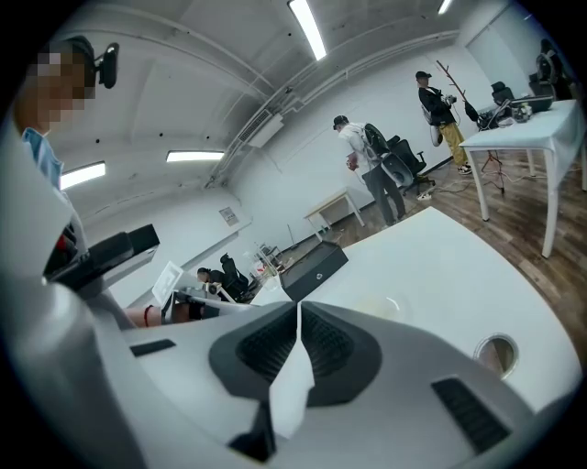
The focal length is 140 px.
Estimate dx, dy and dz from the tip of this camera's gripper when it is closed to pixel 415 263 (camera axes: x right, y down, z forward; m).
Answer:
(0.286, 0.018, 0.166)

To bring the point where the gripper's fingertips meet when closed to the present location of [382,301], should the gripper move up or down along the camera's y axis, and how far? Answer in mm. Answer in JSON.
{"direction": "down", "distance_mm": 94}

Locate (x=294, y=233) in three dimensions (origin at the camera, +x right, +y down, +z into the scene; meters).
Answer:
(-0.118, -0.014, 3.923)

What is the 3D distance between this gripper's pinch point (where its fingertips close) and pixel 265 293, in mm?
608

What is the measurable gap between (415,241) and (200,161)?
3.852 m

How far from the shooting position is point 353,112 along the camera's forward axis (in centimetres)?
235.2

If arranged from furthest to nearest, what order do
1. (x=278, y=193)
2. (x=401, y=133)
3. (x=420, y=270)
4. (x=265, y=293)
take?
1. (x=278, y=193)
2. (x=401, y=133)
3. (x=265, y=293)
4. (x=420, y=270)

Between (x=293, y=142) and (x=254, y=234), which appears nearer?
(x=293, y=142)

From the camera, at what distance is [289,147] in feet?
10.163

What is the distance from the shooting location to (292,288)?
42.8cm

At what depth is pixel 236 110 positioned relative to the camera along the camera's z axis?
2.090m

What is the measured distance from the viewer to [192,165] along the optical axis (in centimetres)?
250.8

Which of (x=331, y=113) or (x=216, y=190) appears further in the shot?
(x=216, y=190)

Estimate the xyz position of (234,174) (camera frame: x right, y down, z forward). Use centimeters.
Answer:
(-196.8, -180.2, 383.3)

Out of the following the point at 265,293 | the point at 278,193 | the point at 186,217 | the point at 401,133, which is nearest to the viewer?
the point at 265,293

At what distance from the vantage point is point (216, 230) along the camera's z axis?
320.5cm

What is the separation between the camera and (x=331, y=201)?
2.388m

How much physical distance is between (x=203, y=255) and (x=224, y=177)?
2368mm

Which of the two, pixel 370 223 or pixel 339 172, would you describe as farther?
pixel 339 172

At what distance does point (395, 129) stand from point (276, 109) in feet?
8.412

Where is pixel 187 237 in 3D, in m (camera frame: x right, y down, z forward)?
(-2.462, 0.090, 2.601)

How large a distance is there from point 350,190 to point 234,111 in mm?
3011

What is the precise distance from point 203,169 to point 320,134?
2.956m

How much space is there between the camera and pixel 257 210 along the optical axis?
404.4 cm

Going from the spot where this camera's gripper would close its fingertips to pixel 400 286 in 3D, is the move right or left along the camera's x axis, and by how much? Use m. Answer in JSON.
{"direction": "right", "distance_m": 0.229}

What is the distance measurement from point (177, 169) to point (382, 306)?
3.763 metres

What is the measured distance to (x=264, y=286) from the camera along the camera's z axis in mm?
628
